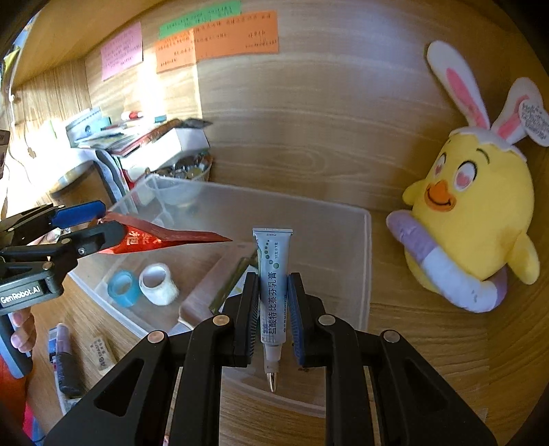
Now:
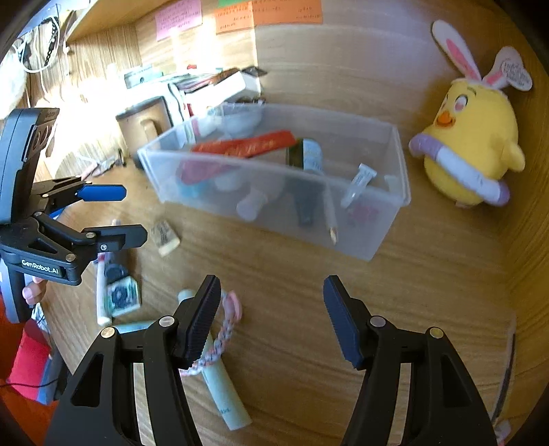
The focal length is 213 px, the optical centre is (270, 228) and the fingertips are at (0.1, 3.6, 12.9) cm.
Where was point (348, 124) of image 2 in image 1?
[308, 207]
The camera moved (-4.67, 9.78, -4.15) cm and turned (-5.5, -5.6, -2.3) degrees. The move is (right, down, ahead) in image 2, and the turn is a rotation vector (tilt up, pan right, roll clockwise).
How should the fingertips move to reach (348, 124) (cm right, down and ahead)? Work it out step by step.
In image 1: (308, 207)
Lens distortion: too large to triangulate
Depth by eye: about 23.1 cm
Right of the camera: about 9.7 cm
Down from the camera: about -13.0 cm
From the fingertips = (right, down, depth) - fingertips = (9.7, -13.0, 23.1) - (0.1, 3.6, 12.9) = (9.6, -16.6, 10.2) cm
Between the fingers? no
